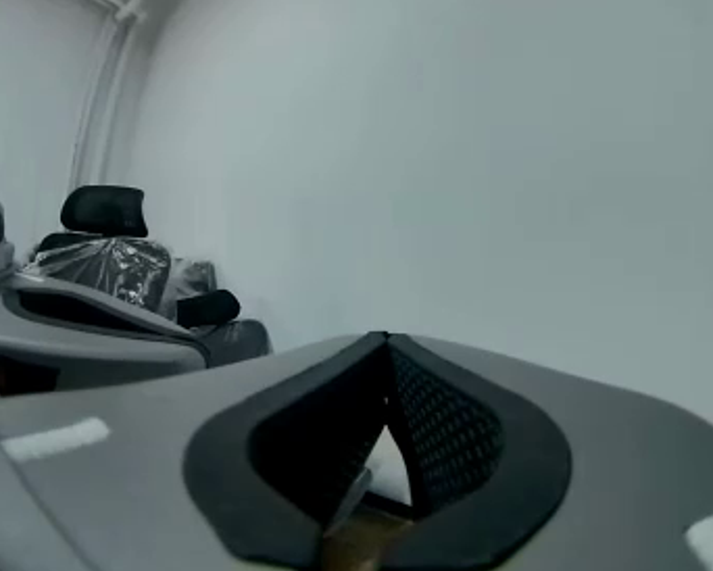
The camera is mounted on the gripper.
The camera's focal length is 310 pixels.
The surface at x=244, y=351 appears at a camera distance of 121.8 cm.
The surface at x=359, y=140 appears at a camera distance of 99.3 cm.
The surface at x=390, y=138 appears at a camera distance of 93.1 cm.
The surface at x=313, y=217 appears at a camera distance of 113.2 cm.
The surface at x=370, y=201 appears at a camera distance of 100.3 cm.
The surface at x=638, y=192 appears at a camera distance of 59.3 cm.
